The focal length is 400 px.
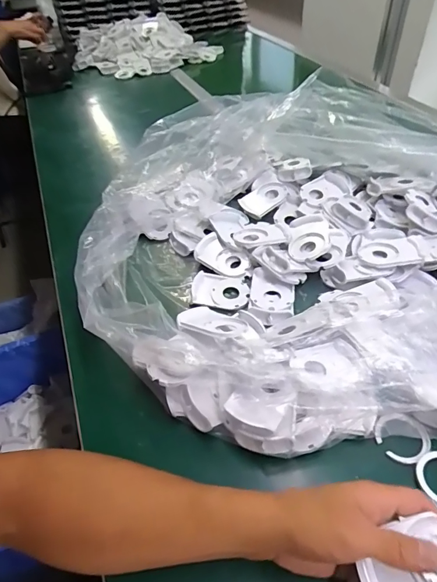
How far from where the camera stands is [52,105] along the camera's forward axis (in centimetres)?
116.2

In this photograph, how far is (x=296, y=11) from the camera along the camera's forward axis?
2030mm

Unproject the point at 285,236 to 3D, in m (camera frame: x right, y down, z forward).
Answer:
(0.099, -0.082, 0.590)

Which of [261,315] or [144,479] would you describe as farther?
[261,315]

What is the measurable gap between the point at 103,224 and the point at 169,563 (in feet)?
1.404

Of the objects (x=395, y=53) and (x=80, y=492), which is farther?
(x=395, y=53)

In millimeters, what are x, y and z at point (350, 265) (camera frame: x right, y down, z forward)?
(185, -36, 555)

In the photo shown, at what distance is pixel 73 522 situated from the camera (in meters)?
0.310

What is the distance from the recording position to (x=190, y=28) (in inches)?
67.25

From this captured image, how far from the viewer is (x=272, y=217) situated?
0.658m

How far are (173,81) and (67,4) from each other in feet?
2.941

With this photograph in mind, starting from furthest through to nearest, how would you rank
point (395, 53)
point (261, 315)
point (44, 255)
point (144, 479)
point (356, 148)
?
point (44, 255) > point (395, 53) > point (356, 148) > point (261, 315) > point (144, 479)

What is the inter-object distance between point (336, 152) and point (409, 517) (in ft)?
1.979

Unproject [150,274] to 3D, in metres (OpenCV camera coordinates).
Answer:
(-0.102, -0.024, 0.593)

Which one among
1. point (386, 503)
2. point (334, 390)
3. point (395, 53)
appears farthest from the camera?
point (395, 53)

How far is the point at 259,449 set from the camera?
1.254ft

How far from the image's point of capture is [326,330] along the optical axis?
456 millimetres

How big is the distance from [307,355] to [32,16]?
2.069m

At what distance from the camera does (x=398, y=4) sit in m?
1.000

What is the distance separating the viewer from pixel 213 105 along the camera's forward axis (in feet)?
2.577

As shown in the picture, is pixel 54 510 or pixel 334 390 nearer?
pixel 54 510

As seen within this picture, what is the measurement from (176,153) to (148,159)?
0.055 meters

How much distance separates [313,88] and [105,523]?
0.764 m
